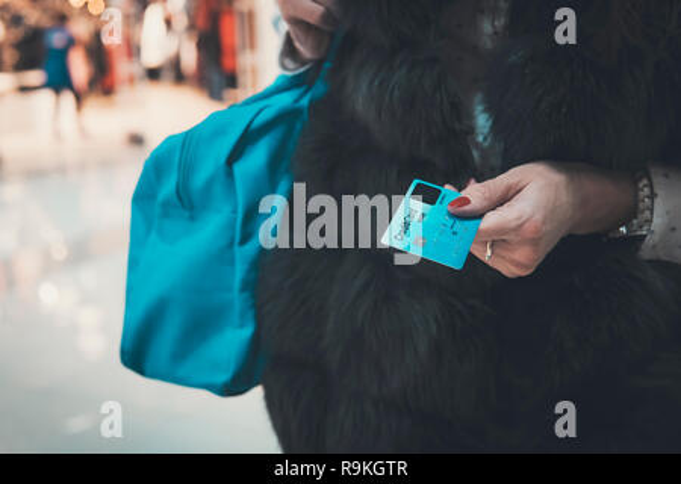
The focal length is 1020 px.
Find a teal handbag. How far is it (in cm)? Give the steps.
Position in the image: (209, 239)
Edges: (167, 378), (282, 76)
Span in pixels = sqrt((282 - 167)**2 + (378 - 76)**2) = 323 px
True span ~ 31.1 cm
Depth = focal length * true span / span in pixels = 1020 * 31.1 / 323 = 98.2 cm
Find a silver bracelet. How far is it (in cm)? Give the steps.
Position in the image: (640, 212)
Edges: (631, 236), (649, 174)
Span in pixels = sqrt((649 - 631)**2 + (236 - 174)**2) = 65 px
True span ~ 5.4 cm
Depth = focal length * true span / span in pixels = 1020 * 5.4 / 65 = 84.7 cm
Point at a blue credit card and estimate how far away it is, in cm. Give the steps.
Position in the image: (432, 226)
Edges: (400, 204), (469, 251)
Span in pixels = sqrt((469 - 400)**2 + (251 - 204)**2) = 83 px
True span ~ 6.5 cm
Depth = focal length * true span / span in pixels = 1020 * 6.5 / 83 = 79.9 cm
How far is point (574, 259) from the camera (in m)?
0.87
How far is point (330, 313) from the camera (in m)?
0.90
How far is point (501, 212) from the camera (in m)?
0.80
